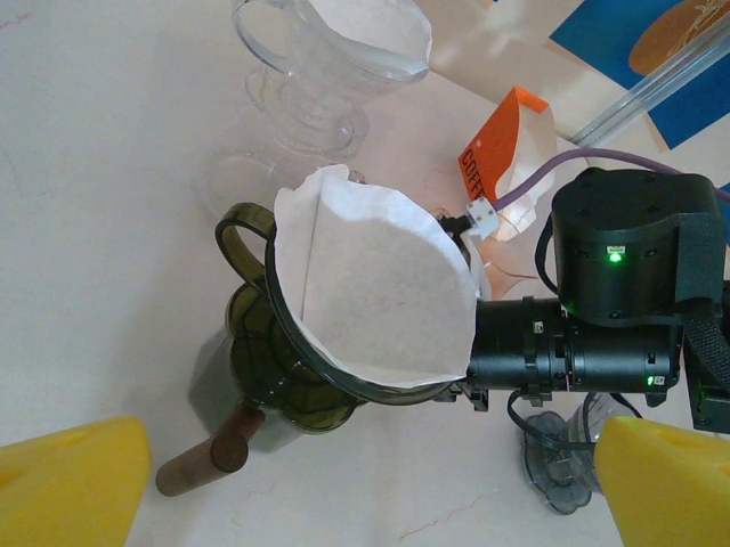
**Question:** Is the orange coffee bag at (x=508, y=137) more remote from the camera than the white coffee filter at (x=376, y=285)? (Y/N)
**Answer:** Y.

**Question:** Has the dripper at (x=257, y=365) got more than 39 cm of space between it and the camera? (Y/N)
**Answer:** N.

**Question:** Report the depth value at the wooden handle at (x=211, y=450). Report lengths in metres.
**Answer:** 0.21 m.

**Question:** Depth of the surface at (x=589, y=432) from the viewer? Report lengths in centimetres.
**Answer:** 39 cm.

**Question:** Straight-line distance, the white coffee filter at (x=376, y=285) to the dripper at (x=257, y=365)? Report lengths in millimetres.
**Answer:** 80 mm.

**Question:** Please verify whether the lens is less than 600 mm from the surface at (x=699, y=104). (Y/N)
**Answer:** N.

